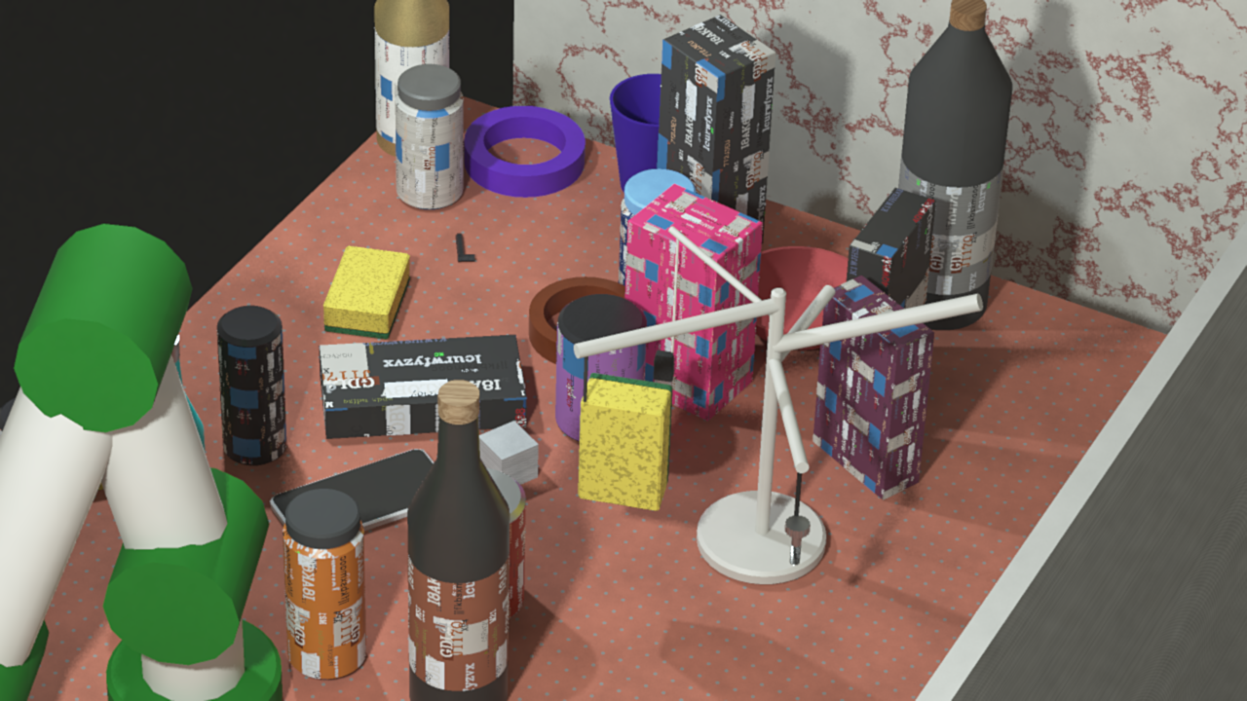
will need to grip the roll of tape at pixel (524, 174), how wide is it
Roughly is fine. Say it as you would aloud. Eleven centimetres
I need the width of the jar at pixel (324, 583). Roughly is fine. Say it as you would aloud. Six centimetres
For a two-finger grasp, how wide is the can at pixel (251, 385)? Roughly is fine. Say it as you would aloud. Five centimetres
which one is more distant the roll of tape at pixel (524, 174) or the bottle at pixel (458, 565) The roll of tape
